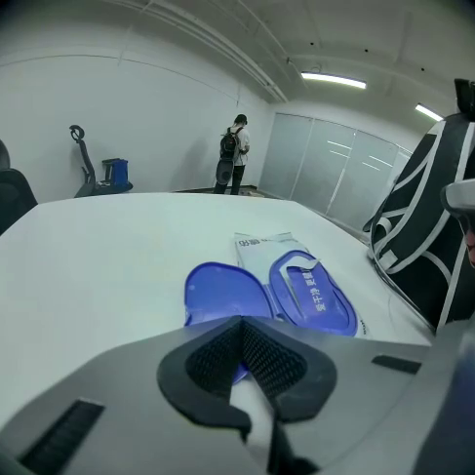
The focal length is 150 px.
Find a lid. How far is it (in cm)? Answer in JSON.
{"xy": [219, 289], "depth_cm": 14.2}
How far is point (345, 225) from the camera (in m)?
3.34
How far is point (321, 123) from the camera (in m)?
2.84
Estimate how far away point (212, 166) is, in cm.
300.9
